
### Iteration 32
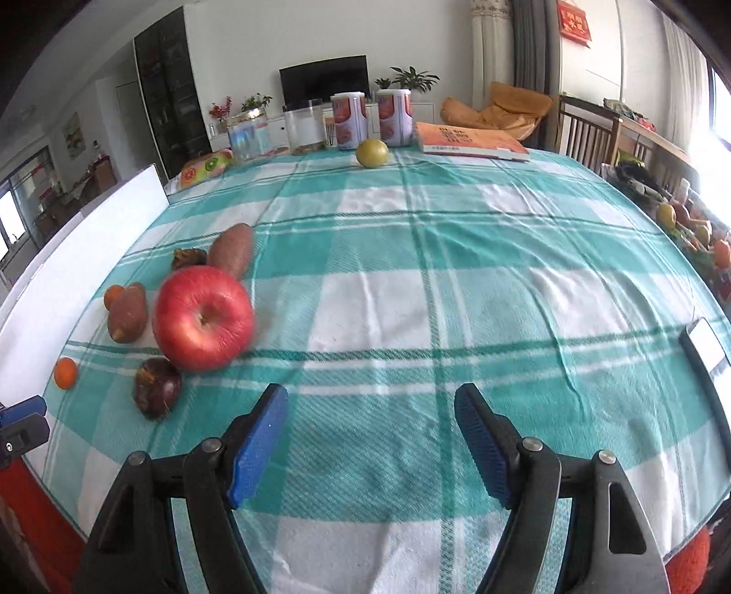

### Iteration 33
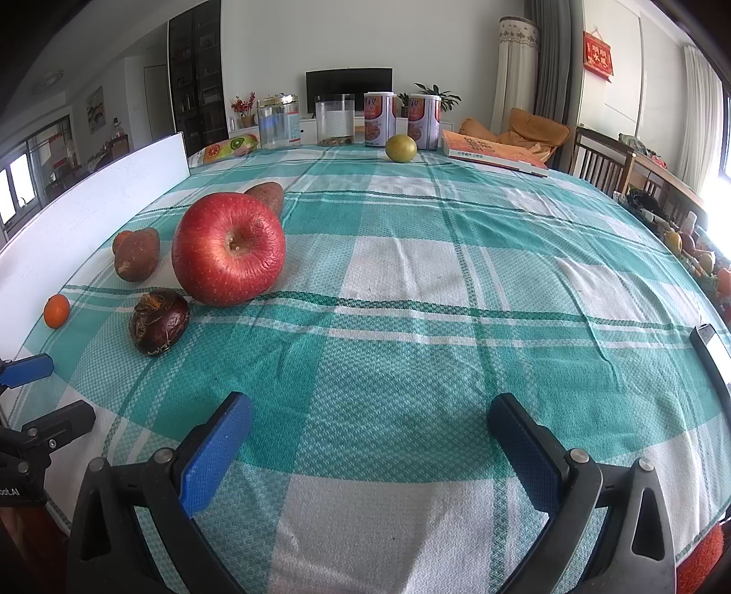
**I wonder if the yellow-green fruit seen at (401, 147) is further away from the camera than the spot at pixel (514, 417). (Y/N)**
Y

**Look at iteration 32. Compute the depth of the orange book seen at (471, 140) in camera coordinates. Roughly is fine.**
I'd estimate 430 mm.

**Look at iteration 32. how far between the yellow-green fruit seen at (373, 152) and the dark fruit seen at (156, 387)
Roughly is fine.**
397 mm

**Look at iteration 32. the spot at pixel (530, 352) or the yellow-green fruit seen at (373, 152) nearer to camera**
The spot at pixel (530, 352) is closer.

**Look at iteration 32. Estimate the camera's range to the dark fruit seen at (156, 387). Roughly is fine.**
136 mm or so.

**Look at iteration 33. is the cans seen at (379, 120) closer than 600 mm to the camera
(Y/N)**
Y

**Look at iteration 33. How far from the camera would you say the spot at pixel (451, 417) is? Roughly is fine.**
It's roughly 109 mm from the lens.

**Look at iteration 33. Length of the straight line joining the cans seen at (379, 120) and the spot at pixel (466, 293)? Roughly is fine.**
Around 467 mm, point to point.

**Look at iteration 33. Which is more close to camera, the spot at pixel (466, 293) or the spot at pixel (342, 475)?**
I'd say the spot at pixel (342, 475).

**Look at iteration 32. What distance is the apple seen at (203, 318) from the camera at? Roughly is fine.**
143 mm, roughly.

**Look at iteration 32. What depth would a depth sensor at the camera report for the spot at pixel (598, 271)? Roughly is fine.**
Estimated at 203 mm.

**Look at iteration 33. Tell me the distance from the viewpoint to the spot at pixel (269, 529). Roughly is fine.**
It's about 74 mm away.

